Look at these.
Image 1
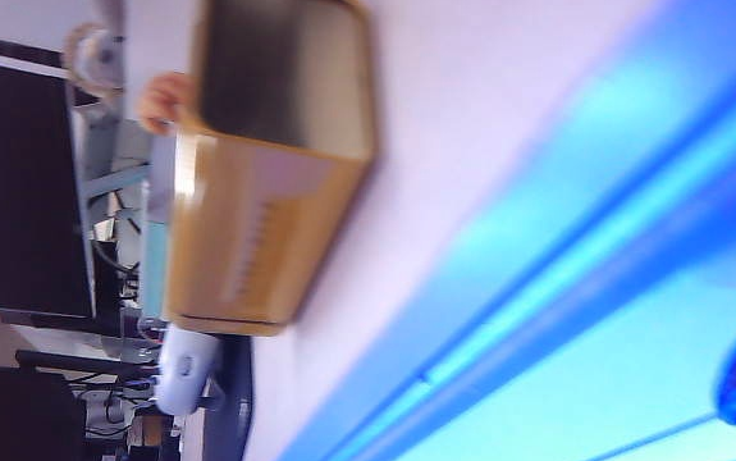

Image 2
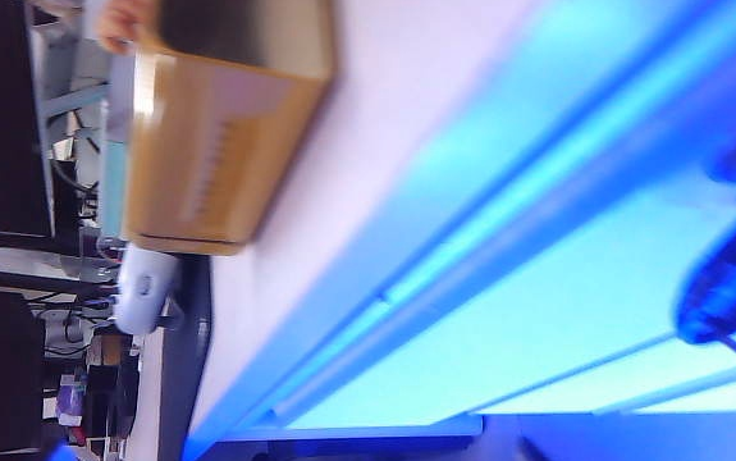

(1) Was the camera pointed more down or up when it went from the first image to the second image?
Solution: Down
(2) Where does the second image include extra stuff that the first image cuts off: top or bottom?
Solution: Bottom
